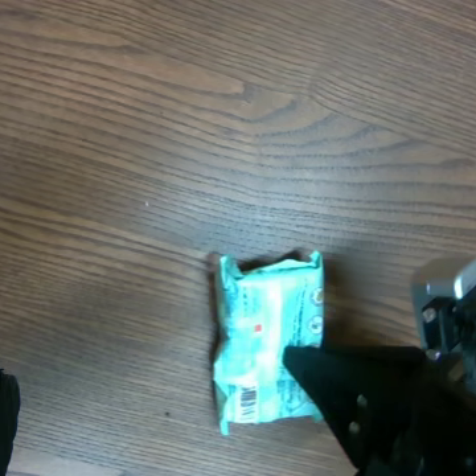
How far forward along the gripper's axis does the teal snack packet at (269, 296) sit relative to the gripper's fingertips? Measure in inches.
Answer:
6.4 inches
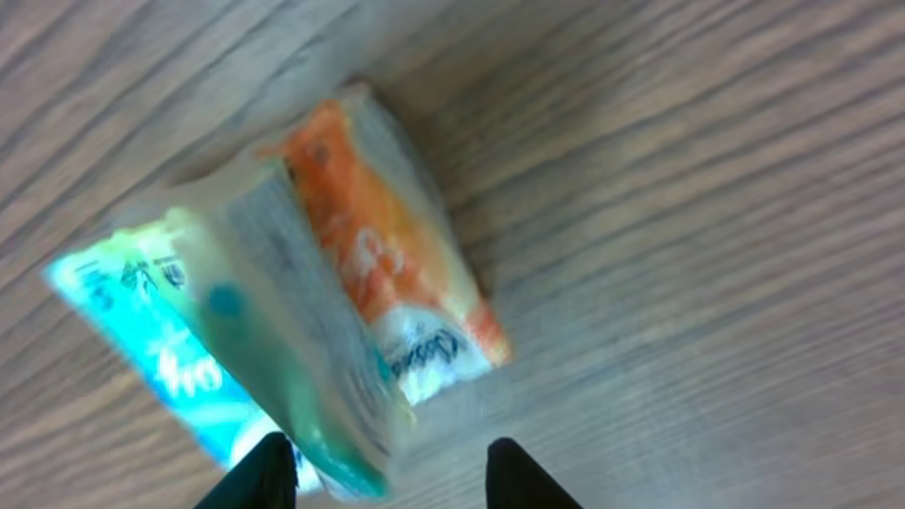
How far forward along the gripper's axis does the green packet at (210, 278) sit relative to the gripper's fingertips? Measure in inches.
Answer:
0.6 inches
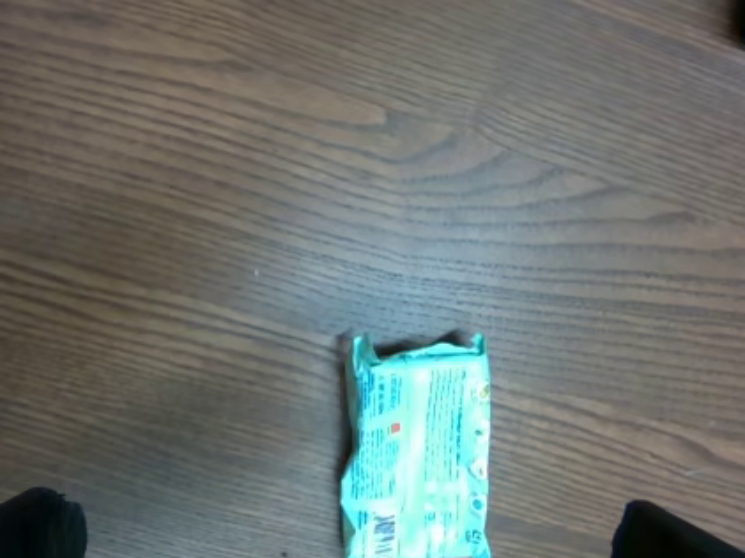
How far forward along the gripper's axis does the teal snack packet sit relative to the gripper's fingertips? Measure in inches.
Answer:
6.0 inches
